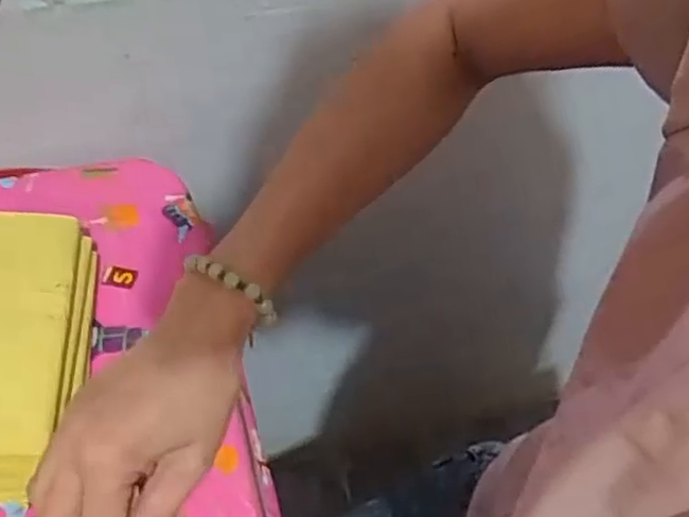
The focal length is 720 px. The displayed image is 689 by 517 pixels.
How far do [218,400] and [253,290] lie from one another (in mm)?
55

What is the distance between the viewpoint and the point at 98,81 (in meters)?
0.500

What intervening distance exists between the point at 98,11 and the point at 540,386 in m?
0.964

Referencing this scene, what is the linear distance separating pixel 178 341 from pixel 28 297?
0.416 feet

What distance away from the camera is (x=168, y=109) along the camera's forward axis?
53.5cm

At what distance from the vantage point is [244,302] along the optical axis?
1.133ft

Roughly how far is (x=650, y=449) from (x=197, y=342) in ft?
0.645

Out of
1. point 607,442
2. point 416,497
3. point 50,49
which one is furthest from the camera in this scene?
point 416,497

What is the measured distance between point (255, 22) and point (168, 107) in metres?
0.094

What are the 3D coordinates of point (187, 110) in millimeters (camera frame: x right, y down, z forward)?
(-120, -113, 541)

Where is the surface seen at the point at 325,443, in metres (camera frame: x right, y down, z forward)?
(-0.032, 0.307, 1.201)

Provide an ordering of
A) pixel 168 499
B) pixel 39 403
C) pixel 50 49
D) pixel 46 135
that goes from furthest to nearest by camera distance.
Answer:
pixel 46 135
pixel 50 49
pixel 39 403
pixel 168 499

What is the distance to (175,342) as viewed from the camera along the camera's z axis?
0.343 m

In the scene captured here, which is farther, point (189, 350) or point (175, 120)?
point (175, 120)

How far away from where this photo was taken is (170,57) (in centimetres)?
50.0

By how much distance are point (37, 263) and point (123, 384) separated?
134mm

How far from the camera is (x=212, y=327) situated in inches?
13.52

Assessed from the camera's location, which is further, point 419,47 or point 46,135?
point 46,135

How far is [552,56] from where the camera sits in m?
0.374

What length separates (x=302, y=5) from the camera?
1.646ft

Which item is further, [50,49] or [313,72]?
[313,72]

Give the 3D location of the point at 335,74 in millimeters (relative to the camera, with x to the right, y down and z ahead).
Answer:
(-7, -140, 550)

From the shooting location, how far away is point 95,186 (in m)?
0.529
